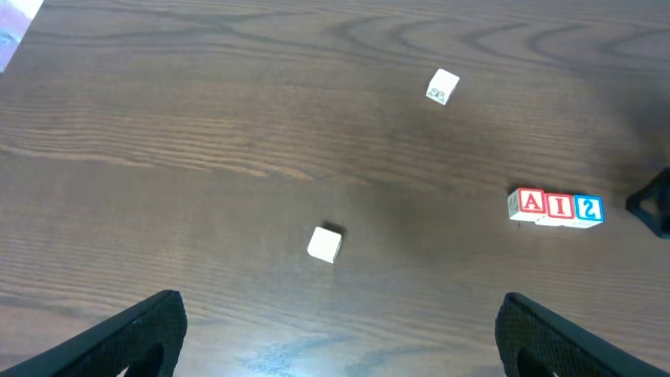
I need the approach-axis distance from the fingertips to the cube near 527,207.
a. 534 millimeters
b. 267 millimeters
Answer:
b
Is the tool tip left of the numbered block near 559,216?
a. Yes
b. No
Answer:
a
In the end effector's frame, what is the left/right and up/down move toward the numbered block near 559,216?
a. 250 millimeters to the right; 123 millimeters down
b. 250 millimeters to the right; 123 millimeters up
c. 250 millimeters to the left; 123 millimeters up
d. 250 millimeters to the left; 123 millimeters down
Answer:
a
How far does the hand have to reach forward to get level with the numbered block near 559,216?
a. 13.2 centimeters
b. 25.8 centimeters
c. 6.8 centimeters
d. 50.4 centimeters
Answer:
b
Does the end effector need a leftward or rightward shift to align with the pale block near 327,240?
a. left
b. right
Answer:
a
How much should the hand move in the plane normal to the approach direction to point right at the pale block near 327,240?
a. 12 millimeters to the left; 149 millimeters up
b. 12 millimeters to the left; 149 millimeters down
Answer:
b
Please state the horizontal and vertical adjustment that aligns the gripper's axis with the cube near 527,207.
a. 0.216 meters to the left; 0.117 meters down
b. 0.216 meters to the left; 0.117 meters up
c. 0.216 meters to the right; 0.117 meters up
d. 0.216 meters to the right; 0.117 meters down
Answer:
d
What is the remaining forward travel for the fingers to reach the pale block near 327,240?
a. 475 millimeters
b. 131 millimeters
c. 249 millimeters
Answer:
c
